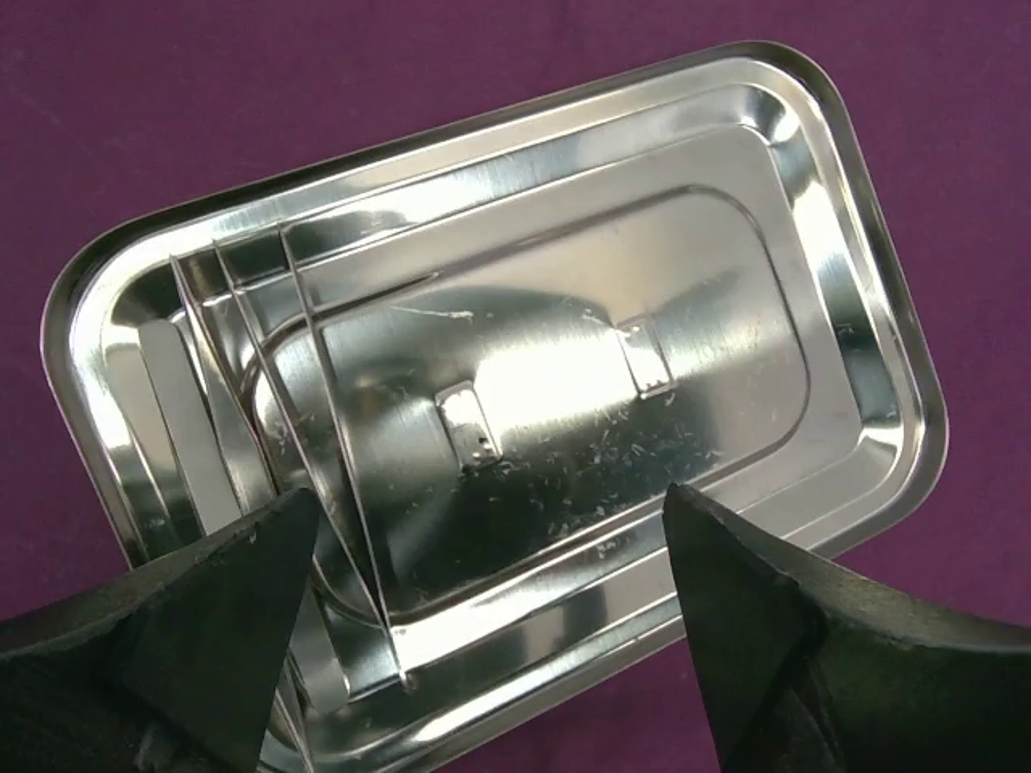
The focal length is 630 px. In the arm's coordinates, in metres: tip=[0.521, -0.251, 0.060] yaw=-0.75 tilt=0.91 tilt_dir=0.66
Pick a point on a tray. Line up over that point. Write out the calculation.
Tray: pixel (485, 329)
Going straight down, the gripper lands at: (471, 482)
Error right in the image ≈ 0.004 m
Error up in the image ≈ 0.044 m
Image right, in the arm's axes = (cos(yaw), sin(yaw)) = (cos(-0.75), sin(-0.75)) = (0.732, -0.682)
Image up, in the arm's axes = (-sin(yaw), cos(yaw)) = (0.682, 0.732)
Move = error right · image right + error up · image up = 0.004 · (0.732, -0.682) + 0.044 · (0.682, 0.732) = (0.033, 0.029) m
New position = tip + move = (0.521, -0.251) + (0.033, 0.029) = (0.554, -0.222) m
Distance to move = √(0.033² + 0.029²) = 0.044 m
Lined up before moving (within 0.02 m)? 0.044 ≥ 0.02, so no
